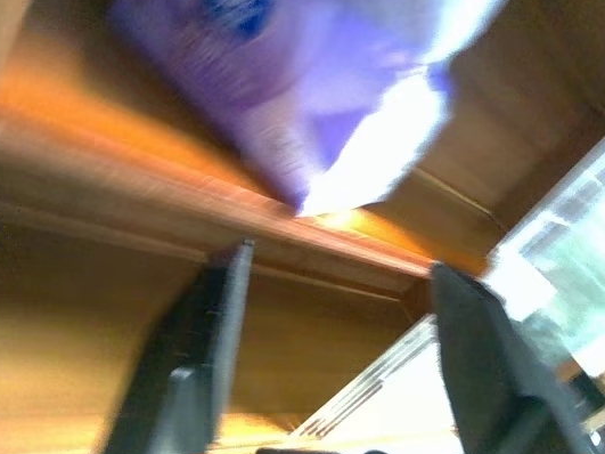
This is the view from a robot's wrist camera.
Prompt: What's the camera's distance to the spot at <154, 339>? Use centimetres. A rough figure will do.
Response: about 8 centimetres

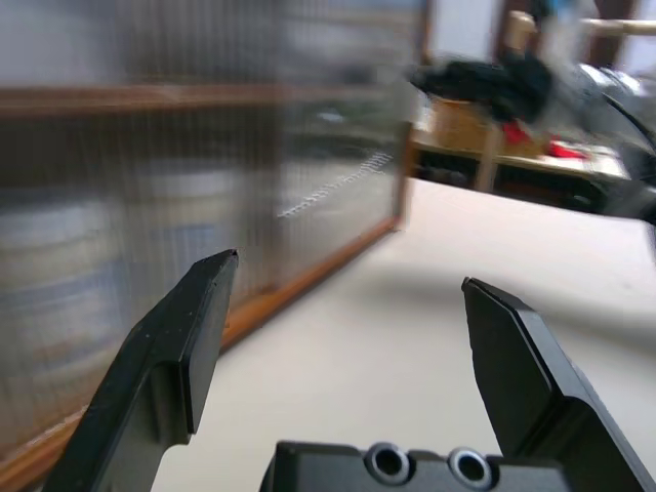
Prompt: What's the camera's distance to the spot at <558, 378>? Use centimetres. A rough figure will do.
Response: about 7 centimetres

